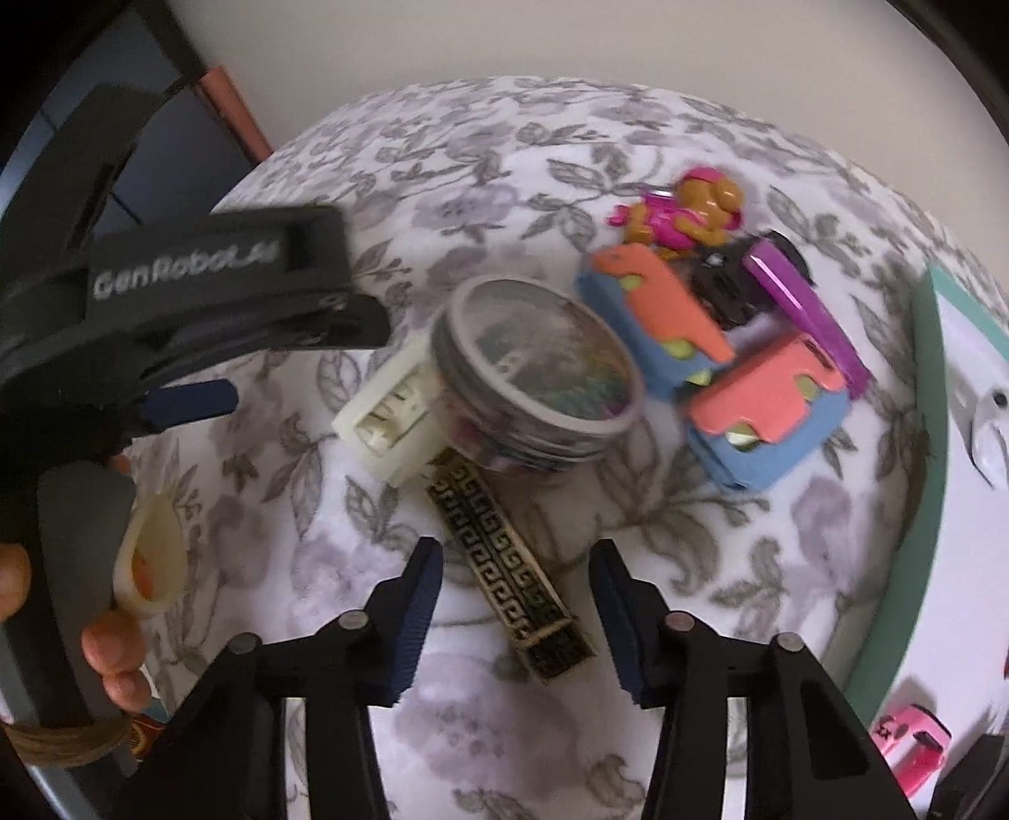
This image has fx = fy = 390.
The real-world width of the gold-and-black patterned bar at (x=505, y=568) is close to 2.2cm.
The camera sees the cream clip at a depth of 13.9cm.
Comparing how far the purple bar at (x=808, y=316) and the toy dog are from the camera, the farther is the toy dog.
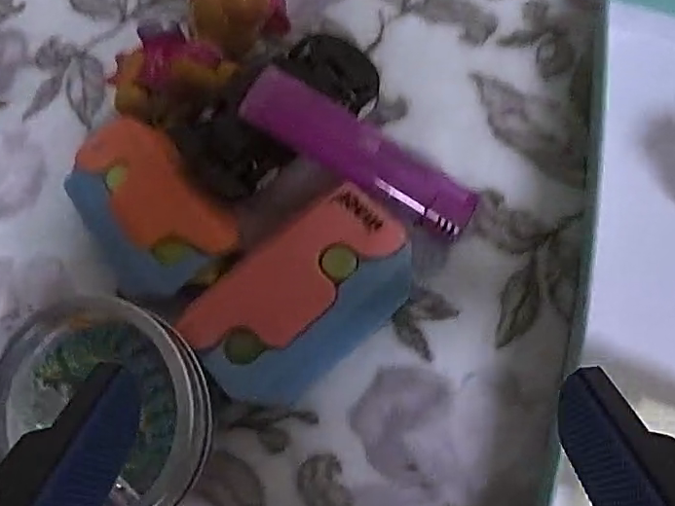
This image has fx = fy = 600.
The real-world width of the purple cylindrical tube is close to 1.9cm.
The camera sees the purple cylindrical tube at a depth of 18.5cm.
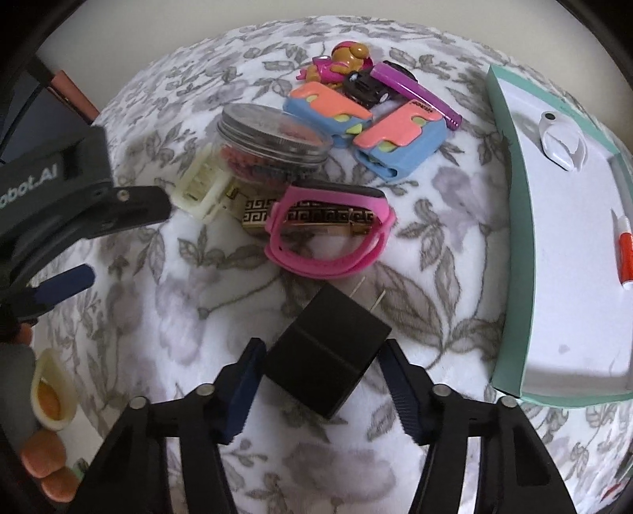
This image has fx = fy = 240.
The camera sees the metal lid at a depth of 10.2cm.
